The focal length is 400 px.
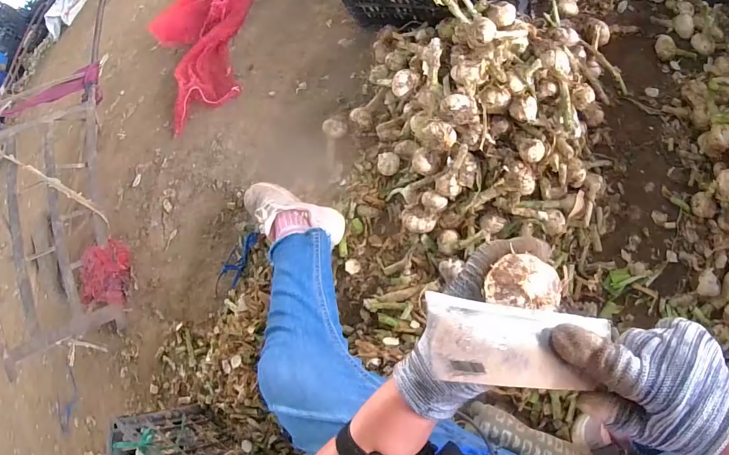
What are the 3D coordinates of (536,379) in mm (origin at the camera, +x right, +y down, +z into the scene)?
(98, 87, 203)

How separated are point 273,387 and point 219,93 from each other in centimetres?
94.1

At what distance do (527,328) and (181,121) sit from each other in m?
1.23

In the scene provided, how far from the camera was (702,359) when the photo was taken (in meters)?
0.17

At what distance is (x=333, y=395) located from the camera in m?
0.46

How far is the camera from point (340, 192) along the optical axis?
2.785 ft

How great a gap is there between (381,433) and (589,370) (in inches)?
5.99

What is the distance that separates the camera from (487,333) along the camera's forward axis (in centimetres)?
21.2

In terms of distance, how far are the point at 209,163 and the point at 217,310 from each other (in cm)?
41.5

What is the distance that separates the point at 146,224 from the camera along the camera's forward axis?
1130mm

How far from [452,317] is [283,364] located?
1.114 feet

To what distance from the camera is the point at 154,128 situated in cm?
120.9

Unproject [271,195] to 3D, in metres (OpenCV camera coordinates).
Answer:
(-0.197, -0.071, 0.829)

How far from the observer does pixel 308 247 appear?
27.93 inches

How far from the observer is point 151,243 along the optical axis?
1094 millimetres

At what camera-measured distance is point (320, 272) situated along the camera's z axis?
66.9 cm

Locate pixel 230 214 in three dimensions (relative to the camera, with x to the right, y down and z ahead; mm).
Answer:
(-342, -40, 983)
